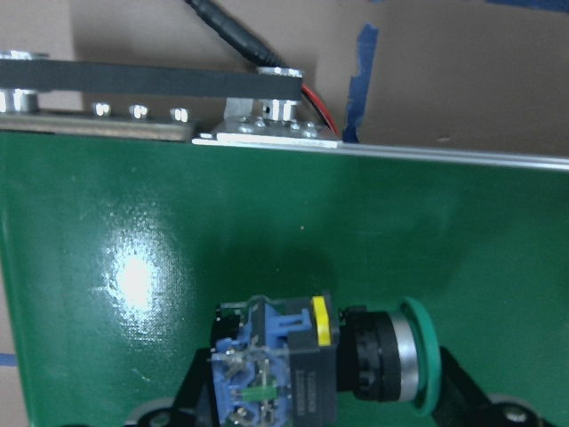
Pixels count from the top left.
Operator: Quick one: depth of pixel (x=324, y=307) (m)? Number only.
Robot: 0.133
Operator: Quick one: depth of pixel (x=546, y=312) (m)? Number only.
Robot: 0.180
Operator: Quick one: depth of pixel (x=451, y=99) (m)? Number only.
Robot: 0.219
